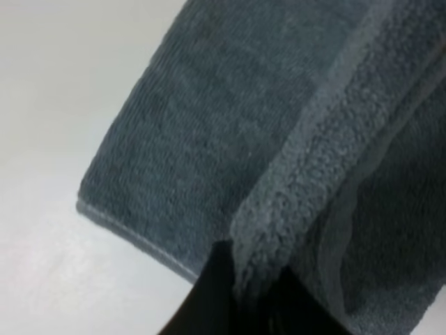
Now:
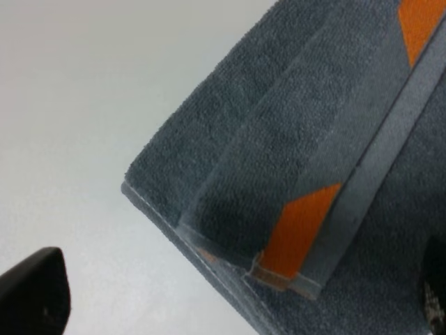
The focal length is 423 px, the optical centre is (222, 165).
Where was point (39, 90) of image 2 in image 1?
out of view
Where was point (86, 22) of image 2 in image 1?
out of view
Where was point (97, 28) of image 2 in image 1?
out of view
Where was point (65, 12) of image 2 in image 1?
out of view
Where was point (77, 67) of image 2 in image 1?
out of view
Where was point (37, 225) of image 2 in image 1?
out of view
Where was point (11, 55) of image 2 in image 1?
out of view
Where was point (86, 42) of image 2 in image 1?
out of view
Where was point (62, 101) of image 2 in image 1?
out of view
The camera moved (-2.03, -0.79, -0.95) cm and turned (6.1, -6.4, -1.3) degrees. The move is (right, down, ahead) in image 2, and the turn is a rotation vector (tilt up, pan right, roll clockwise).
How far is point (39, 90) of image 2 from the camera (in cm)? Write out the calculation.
Same point in image 1: out of view, so can't triangulate
Estimated depth ≈ 25.8 cm
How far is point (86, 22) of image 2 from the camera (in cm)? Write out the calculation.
Same point in image 1: out of view, so can't triangulate
Estimated depth ≈ 25.5 cm
